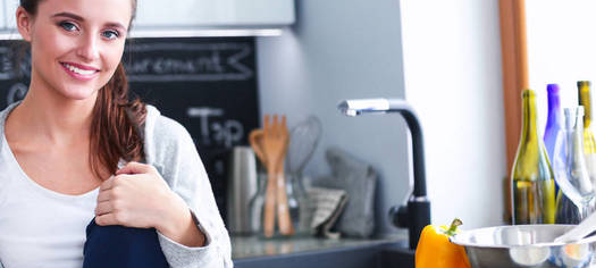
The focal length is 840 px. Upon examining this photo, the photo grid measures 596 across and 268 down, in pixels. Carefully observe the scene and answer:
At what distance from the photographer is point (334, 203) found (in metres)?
2.09

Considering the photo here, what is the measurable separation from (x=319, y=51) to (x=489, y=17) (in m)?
0.50

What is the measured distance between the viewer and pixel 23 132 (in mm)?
1492

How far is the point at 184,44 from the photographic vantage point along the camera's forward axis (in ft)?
8.52

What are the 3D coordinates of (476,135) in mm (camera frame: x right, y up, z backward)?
(423, -4, -1985)

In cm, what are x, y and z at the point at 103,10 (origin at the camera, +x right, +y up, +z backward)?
(-32, 20, -138)

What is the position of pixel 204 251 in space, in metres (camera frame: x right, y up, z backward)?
(-0.14, -0.18, -1.28)

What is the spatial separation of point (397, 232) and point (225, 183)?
65cm

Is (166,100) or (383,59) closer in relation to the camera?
(383,59)

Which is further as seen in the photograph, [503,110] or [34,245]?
[503,110]

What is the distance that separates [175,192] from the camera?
1.44 m

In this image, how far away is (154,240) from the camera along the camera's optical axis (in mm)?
1233

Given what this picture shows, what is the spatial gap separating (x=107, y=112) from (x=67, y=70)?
0.15 metres

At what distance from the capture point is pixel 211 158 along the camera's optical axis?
99.4 inches

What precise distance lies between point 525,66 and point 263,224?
774mm

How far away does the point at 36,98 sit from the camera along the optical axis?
4.85 feet

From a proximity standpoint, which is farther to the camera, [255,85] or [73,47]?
[255,85]

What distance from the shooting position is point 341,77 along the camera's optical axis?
86.3 inches

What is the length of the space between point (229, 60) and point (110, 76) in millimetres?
1191

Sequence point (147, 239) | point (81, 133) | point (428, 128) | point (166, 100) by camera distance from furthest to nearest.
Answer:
point (166, 100), point (428, 128), point (81, 133), point (147, 239)

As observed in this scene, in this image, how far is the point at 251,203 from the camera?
226cm

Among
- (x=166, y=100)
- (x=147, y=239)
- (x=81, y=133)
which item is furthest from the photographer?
(x=166, y=100)

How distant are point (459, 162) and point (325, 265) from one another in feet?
1.33
